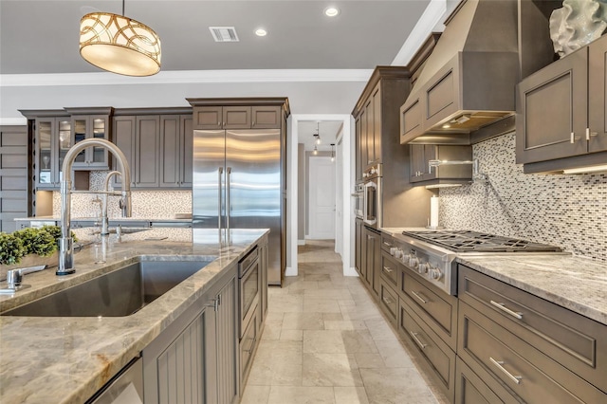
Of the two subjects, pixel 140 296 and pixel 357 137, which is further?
pixel 357 137

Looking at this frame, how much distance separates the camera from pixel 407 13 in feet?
10.1

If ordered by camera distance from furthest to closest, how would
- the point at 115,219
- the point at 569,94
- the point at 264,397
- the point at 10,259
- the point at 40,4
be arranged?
the point at 115,219 > the point at 40,4 > the point at 264,397 > the point at 569,94 > the point at 10,259

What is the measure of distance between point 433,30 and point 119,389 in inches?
148

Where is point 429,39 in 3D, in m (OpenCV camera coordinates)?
(1.06, -1.37, 2.39)

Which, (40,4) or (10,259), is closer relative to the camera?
(10,259)

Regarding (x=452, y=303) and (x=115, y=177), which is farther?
(x=115, y=177)

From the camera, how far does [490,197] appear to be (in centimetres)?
216

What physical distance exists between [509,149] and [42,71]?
638 cm

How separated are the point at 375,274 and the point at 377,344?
33.4 inches

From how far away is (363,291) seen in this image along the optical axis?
3750 millimetres

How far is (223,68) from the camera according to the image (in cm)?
441

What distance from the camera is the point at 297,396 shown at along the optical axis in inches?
69.4

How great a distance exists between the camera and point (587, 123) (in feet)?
3.67

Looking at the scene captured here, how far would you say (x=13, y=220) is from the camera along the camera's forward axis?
432cm

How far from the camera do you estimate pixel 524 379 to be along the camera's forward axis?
105 cm

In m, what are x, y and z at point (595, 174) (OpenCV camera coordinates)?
(1.43, -0.13, 1.40)

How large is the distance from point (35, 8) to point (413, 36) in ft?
13.7

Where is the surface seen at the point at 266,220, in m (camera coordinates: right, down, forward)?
(-0.51, 0.25, 3.89)

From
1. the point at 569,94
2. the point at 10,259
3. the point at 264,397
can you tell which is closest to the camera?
the point at 10,259

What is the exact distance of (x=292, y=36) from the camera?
3508mm

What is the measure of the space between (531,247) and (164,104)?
5.05 m

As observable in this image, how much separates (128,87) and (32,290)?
4847mm
